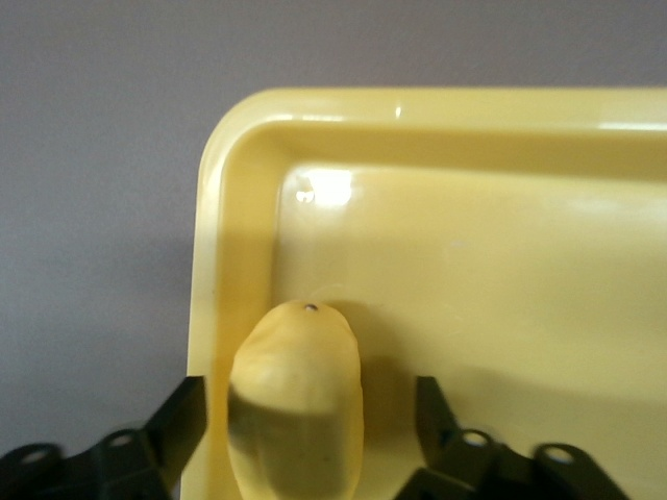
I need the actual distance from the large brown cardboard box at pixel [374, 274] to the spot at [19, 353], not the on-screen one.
I can't tell, because I don't see any large brown cardboard box.

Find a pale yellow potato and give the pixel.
[297, 406]

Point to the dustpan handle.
I can't find the dustpan handle in this picture.

